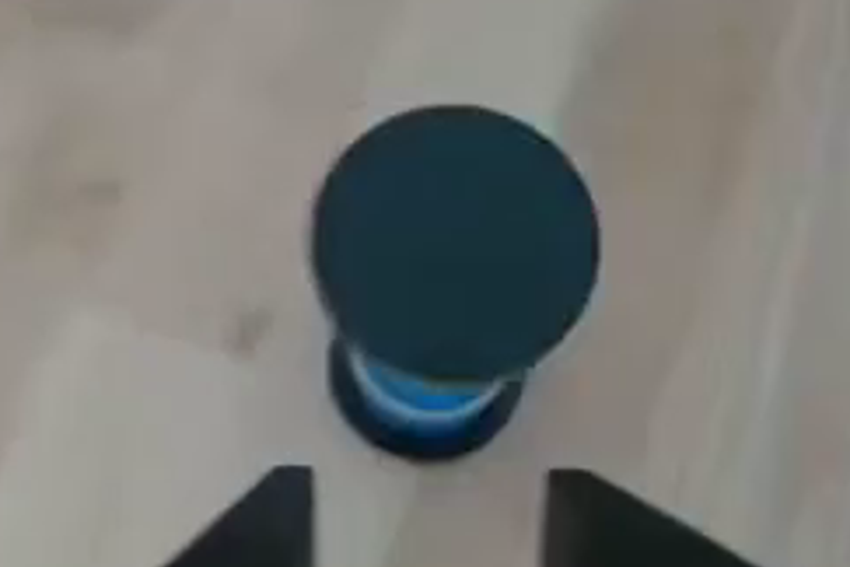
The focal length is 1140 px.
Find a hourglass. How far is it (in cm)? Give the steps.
Position in the image: (456, 267)
Edge pixels: (319, 195), (548, 350)
Span in pixels = sqrt((548 - 319)**2 + (350 - 195)**2) = 277 px
Real span ~ 4.2 cm
Depth = focal length * real span / span in pixels = 1140 * 4.2 / 277 = 17.3 cm
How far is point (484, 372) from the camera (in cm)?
17.1
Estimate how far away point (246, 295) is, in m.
0.275
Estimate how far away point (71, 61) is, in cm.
29.1
